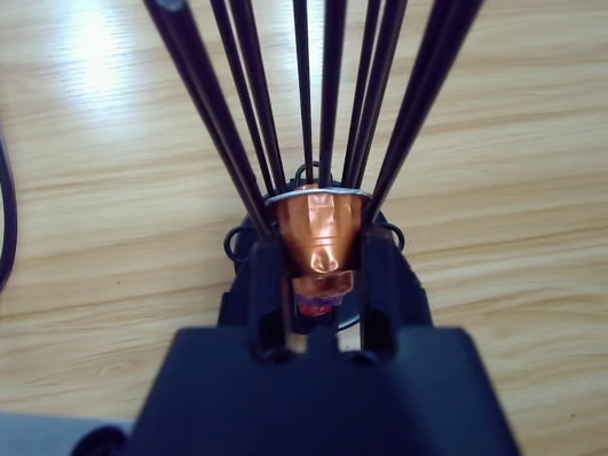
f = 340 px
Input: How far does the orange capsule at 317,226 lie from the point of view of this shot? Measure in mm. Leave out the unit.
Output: 105
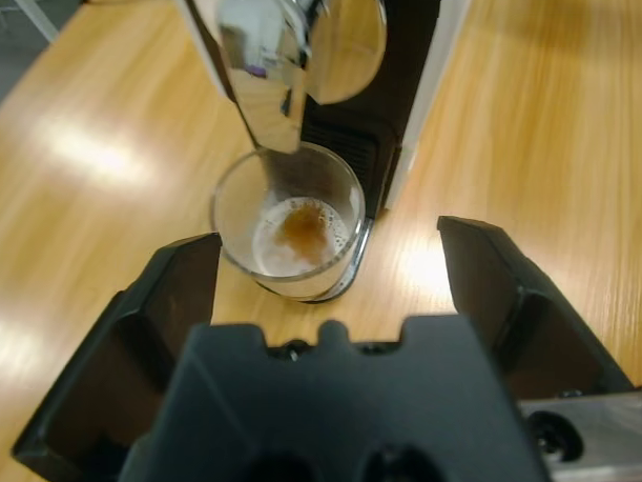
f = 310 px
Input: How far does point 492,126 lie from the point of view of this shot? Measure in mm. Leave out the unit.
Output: 282
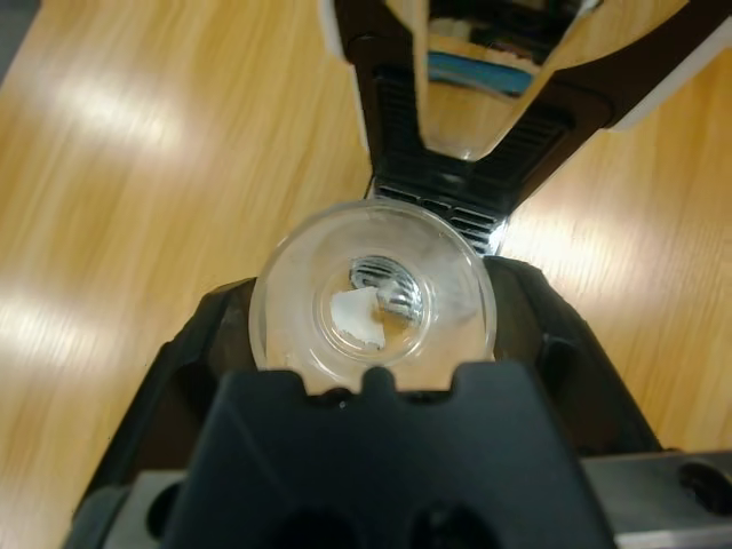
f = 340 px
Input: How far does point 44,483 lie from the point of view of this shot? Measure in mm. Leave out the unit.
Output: 226
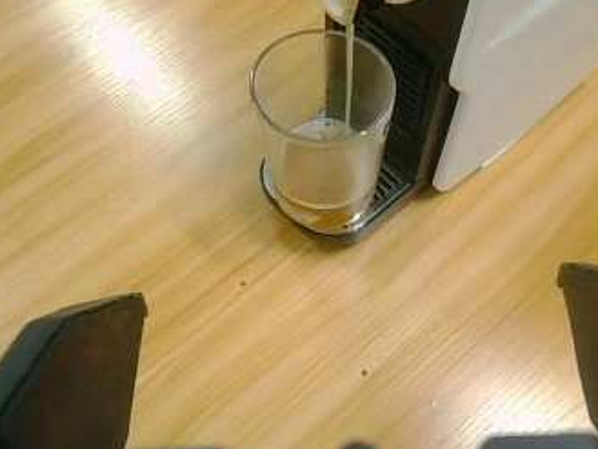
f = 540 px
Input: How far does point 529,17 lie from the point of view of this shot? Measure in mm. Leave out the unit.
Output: 280
